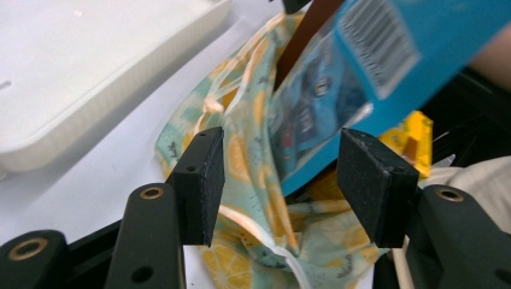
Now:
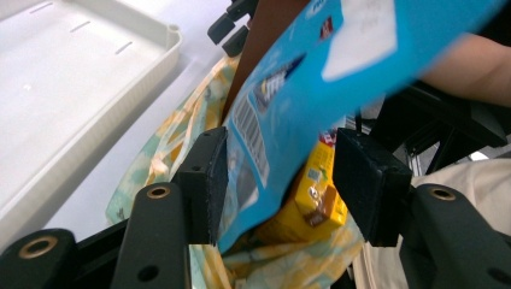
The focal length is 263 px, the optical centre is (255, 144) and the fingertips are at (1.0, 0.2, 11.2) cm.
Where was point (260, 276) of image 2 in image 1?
[319, 230]
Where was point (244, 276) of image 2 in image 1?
[299, 230]
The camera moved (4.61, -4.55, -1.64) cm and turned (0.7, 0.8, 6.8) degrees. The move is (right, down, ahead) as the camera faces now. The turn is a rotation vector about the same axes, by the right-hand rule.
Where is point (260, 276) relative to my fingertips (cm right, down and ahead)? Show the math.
Match in image 1: (319, 230)
Lens distortion: small
Corrected for the turn = (319, 230) rotated by (-0.7, -0.8, -6.8) degrees = (325, 225)
Shift in x = 325 − 260 = 65 px
Pixels from centre = 325 − 255 = 70 px
Depth = (focal length × move right − pixels from centre × move ahead) / shift = (263 × 4.61 − 70 × (-1.64)) / 65 = (1212.43 − (-114.8)) / 65 = 1327.23 / 65 = 20.4 cm
Right of the camera = (x − centre x) × depth / focal length = (260 − 255) × 20.4 / 263 = 0.4 cm
Down from the camera = (y − centre y) × depth / focal length = (276 − 144) × 20.4 / 263 = 10.2 cm
From the fingertips = (right, down, depth) − fingertips = (0.4, 10.2, 20.4) − (1.0, 0.2, 11.2) = (-0.6, 10.0, 9.2) cm
If I closed now, would that point be between the fingertips? no
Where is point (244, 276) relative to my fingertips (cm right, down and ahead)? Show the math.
Match in image 1: (299, 230)
Lens distortion: small
Corrected for the turn = (299, 230) rotated by (-0.7, -0.8, -6.8) degrees = (305, 228)
Shift in x = 305 − 244 = 61 px
Pixels from centre = 305 − 255 = 50 px
Depth = (focal length × move right − pixels from centre × move ahead) / shift = (263 × 4.61 − 50 × (-1.64)) / 61 = (1212.43 − (-82)) / 61 = 1294.43 / 61 = 21.2 cm
Right of the camera = (x − centre x) × depth / focal length = (244 − 255) × 21.2 / 263 = -0.9 cm
Down from the camera = (y − centre y) × depth / focal length = (276 − 144) × 21.2 / 263 = 10.6 cm
From the fingertips = (right, down, depth) − fingertips = (-0.9, 10.6, 21.2) − (1.0, 0.2, 11.2) = (-1.9, 10.4, 10.0) cm
If I closed now, would that point be between the fingertips? no
